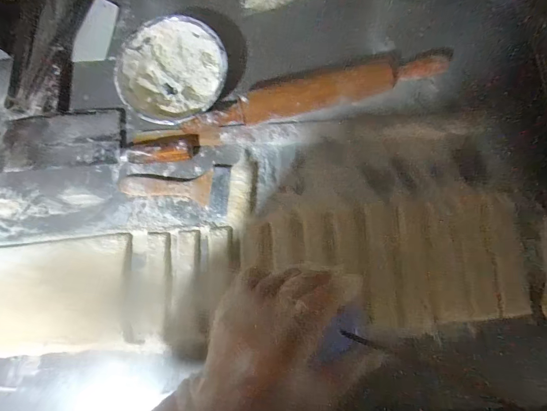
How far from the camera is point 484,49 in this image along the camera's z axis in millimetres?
459

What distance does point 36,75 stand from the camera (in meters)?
0.50

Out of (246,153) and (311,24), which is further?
(311,24)

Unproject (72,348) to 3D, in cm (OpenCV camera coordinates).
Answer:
(-28.5, 20.2, 44.9)

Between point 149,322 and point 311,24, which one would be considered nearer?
point 149,322

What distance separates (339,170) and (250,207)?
14.3cm

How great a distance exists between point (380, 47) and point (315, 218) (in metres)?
0.29

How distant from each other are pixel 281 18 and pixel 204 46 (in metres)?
0.14

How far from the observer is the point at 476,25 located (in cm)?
46.3

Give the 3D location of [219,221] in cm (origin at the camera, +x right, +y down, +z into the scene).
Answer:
(-7.9, 2.3, 47.1)

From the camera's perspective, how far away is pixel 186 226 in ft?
1.54

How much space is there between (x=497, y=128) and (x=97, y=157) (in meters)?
0.55

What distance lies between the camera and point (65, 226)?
463 mm

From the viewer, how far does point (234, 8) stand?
526mm

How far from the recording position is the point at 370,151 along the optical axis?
1.607 feet

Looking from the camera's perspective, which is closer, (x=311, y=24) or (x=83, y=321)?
(x=83, y=321)

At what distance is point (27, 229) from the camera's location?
46.3 centimetres

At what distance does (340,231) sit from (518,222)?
0.20m

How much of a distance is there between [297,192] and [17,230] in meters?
0.42

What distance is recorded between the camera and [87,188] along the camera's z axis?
46.9 cm

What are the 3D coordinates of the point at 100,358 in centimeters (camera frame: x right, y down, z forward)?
(-24.3, 21.5, 44.7)
